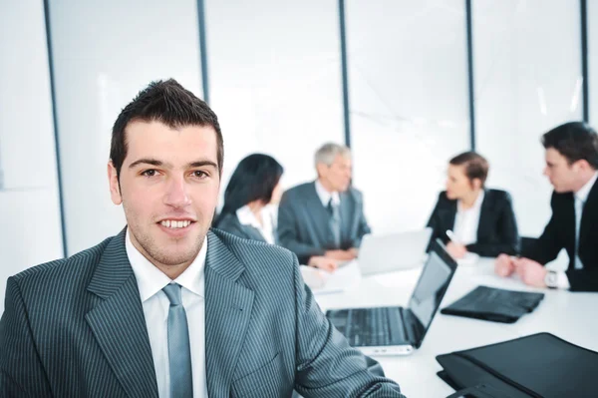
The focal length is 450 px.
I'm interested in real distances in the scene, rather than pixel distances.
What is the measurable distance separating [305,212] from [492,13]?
11.0 feet

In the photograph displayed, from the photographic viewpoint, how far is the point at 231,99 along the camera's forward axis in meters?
4.59

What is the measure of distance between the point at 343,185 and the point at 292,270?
2381 millimetres

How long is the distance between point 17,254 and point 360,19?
387 centimetres

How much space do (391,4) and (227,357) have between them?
4678mm

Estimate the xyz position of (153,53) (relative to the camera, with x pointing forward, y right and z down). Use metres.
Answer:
(4.36, -1.40, -1.40)

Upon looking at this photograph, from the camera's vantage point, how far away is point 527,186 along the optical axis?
5.21m

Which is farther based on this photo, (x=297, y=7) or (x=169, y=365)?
(x=297, y=7)

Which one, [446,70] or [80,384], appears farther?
[446,70]

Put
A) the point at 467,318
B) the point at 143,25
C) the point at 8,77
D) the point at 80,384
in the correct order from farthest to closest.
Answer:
1. the point at 143,25
2. the point at 8,77
3. the point at 467,318
4. the point at 80,384

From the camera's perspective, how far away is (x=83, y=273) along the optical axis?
3.60 feet

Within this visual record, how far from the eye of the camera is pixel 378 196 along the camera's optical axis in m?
5.05

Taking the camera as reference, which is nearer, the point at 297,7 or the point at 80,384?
the point at 80,384

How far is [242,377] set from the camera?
1102 mm

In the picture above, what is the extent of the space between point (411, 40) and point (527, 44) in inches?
52.7

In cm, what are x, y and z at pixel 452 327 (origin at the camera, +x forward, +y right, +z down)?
(169, 58, 48)

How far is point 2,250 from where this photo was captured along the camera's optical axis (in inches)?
119

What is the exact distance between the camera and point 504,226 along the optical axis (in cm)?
334

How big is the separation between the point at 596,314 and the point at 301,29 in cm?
382

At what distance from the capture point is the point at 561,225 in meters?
2.63

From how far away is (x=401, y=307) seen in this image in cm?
186

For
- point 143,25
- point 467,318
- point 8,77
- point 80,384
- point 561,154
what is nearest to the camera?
point 80,384

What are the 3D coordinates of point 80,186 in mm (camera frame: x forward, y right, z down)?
(4348, -2103, -125)
